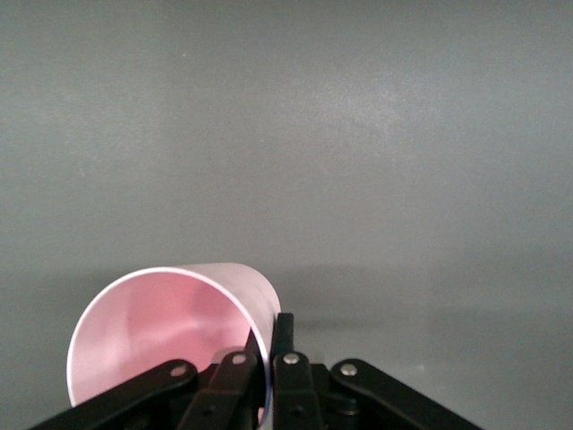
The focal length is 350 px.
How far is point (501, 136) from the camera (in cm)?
26.9
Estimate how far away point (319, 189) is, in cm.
26.5
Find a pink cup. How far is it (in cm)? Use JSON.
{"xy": [158, 315], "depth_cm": 17.6}
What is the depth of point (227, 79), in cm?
25.7
